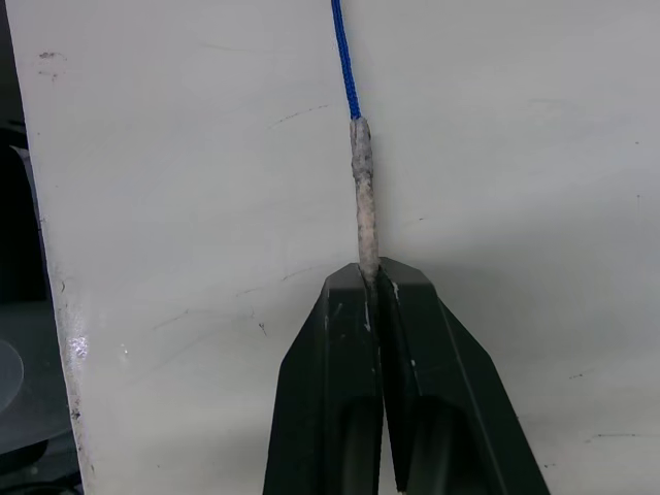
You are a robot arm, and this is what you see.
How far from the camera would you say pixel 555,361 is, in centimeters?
approx. 9.5 cm

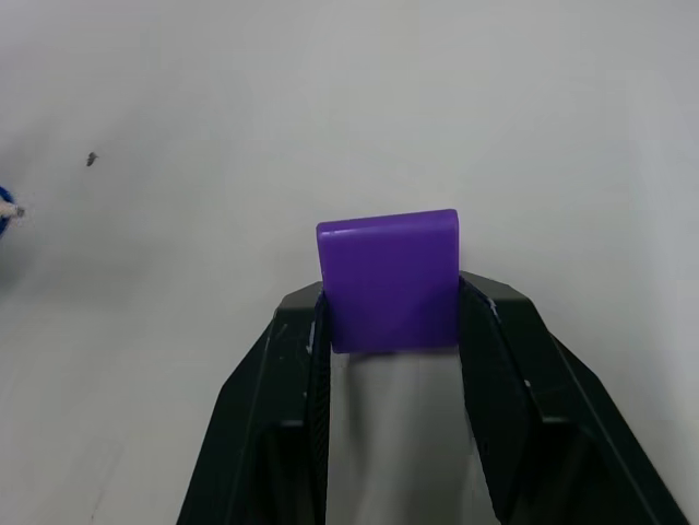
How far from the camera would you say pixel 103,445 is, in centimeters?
approx. 9.9 cm

